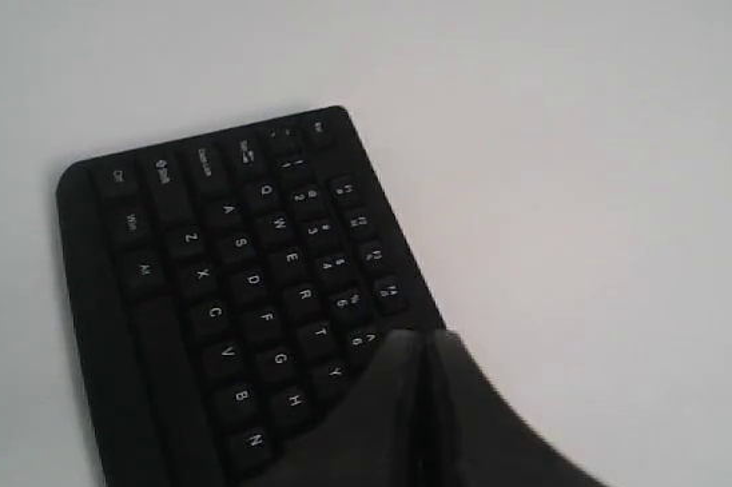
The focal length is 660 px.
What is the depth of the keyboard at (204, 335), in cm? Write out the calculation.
Real size ≈ 14.8 cm
Opposite edges: (80, 363), (426, 286)
Size in the image = √((426 - 80)² + (363 - 286)²) = 354 px
Distance from the camera = focal length · real size / size in the image = 660 · 14.8 / 354 = 27.6 cm
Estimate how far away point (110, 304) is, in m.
0.28
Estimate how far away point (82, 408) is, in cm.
27.0
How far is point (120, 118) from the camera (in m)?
0.34
